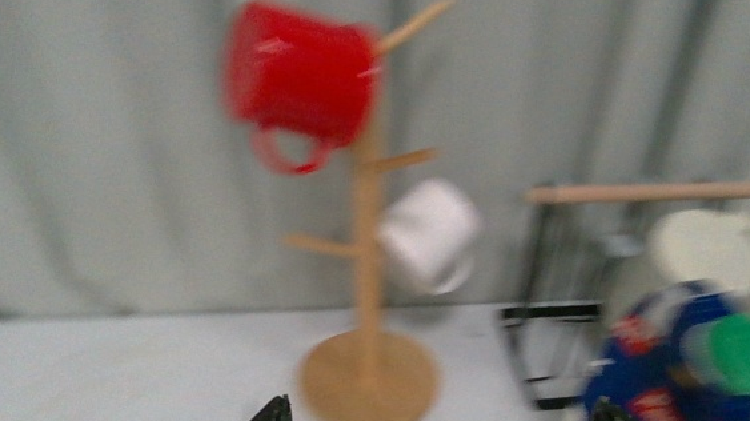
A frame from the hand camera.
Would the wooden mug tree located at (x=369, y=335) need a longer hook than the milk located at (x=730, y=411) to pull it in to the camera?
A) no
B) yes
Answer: B
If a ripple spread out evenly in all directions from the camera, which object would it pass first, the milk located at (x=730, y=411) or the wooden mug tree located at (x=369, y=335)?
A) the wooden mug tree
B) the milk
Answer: B
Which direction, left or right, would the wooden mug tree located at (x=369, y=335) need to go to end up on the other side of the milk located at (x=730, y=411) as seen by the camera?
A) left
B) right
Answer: B
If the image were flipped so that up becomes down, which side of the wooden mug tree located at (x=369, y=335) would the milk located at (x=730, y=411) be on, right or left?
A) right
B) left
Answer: A
